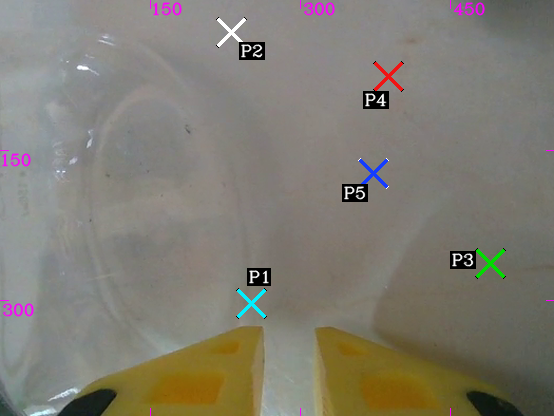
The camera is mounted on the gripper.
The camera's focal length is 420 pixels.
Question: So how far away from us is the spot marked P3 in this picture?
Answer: 7.1 centimeters

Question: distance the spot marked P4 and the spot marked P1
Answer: 6.7 centimeters

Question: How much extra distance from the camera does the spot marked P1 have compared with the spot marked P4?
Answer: 3.4 centimeters

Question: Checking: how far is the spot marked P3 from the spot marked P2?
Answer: 7.8 centimeters

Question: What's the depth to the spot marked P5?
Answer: 8.3 centimeters

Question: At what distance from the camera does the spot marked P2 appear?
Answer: 10.2 centimeters

